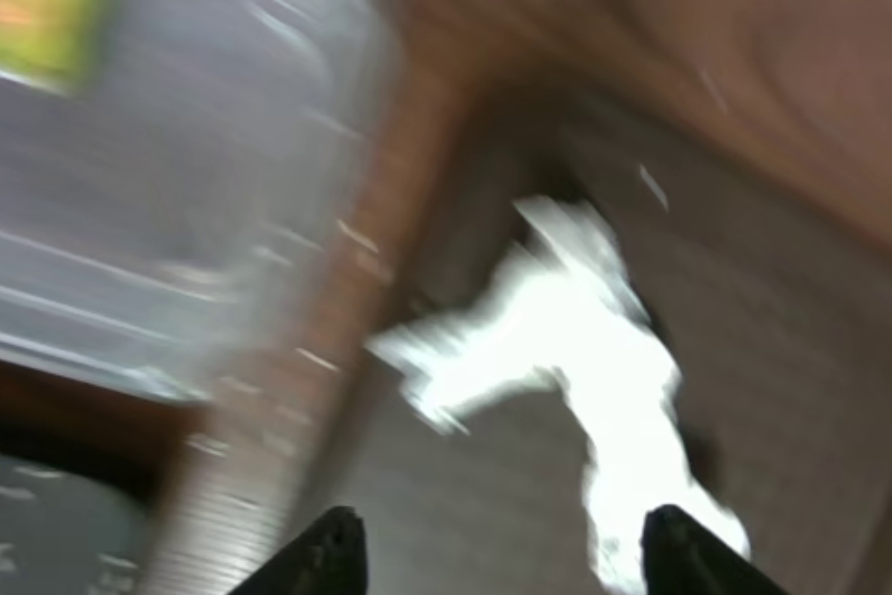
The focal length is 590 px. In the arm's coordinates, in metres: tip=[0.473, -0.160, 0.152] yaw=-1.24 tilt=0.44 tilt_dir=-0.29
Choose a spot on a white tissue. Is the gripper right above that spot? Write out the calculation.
White tissue: at (550, 334)
Where the gripper would land: (398, 370)
Error right in the picture ≈ 0.065 m
Error up in the picture ≈ 0.014 m
Picture right, in the arm's axes = (cos(yaw), sin(yaw)) = (cos(-1.24), sin(-1.24)) = (0.325, -0.946)
Picture up, in the arm's axes = (-sin(yaw), cos(yaw)) = (0.946, 0.325)
Move = error right · picture right + error up · picture up = 0.065 · (0.325, -0.946) + 0.014 · (0.946, 0.325) = (0.034, -0.057) m
Target = tip + move = (0.473, -0.160) + (0.034, -0.057) = (0.507, -0.217) m
Length of the move = √(0.034² + (-0.057)²) = 0.066 m
Lined up (within 0.02 m)? 0.066 ≥ 0.02, so no
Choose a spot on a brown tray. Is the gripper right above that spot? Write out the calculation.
Brown tray: at (824, 343)
Where the gripper would land: (398, 370)
Error right in the picture ≈ 0.209 m
Error up in the picture ≈ 0.006 m
Picture right, in the arm's axes = (cos(yaw), sin(yaw)) = (cos(-1.24), sin(-1.24)) = (0.325, -0.946)
Picture up, in the arm's axes = (-sin(yaw), cos(yaw)) = (0.946, 0.325)
Move = error right · picture right + error up · picture up = 0.209 · (0.325, -0.946) + 0.006 · (0.946, 0.325) = (0.074, -0.196) m
Target = tip + move = (0.473, -0.160) + (0.074, -0.196) = (0.547, -0.356) m
Length of the move = √(0.074² + (-0.196)²) = 0.210 m
Lined up (within 0.02 m)? 0.210 ≥ 0.02, so no
